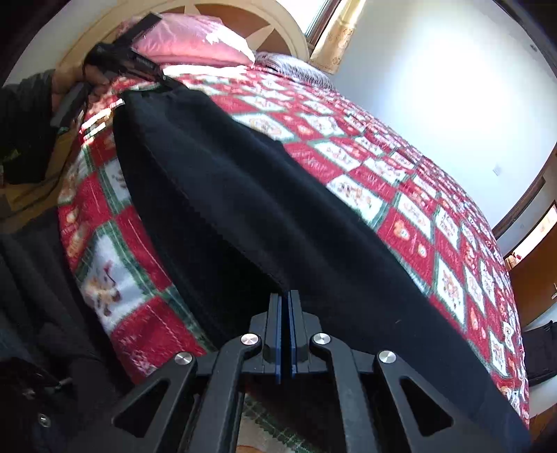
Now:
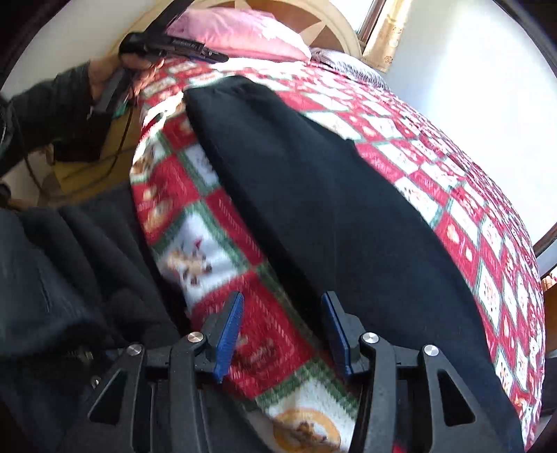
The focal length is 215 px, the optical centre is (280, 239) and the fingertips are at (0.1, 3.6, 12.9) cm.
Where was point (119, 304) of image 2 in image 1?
[47, 338]
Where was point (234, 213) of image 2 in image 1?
[141, 233]
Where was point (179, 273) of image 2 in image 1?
[94, 302]
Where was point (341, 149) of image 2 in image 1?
[266, 151]
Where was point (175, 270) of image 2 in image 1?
[92, 299]
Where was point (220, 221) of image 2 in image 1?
[127, 243]
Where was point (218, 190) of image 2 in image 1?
[128, 208]
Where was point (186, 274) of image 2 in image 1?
[100, 303]
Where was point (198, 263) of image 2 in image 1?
[109, 290]
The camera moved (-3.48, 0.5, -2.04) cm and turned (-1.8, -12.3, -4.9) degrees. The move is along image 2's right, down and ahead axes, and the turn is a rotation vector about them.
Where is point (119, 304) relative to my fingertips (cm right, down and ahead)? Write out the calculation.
Same point in image 1: (47, 338)
Lens distortion: too large to triangulate
Estimated depth ≈ 12.4 cm
Right of the camera ≈ -12.3 cm
Down from the camera ≈ 4.9 cm
Offset = (right, down, depth) − fingertips = (-12.3, 4.9, 12.4) − (0.1, 3.6, 12.9) = (-12.4, 1.3, -0.5) cm
If I closed now, would that point be between the fingertips? no
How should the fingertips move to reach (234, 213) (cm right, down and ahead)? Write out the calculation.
Same point in image 1: (141, 233)
Lens distortion: too large to triangulate
Estimated depth ≈ 18.5 cm
Right of the camera ≈ -4.1 cm
Down from the camera ≈ -2.3 cm
Offset = (right, down, depth) − fingertips = (-4.1, -2.3, 18.5) − (0.1, 3.6, 12.9) = (-4.2, -5.9, 5.6) cm
If I closed now, would that point be between the fingertips? no
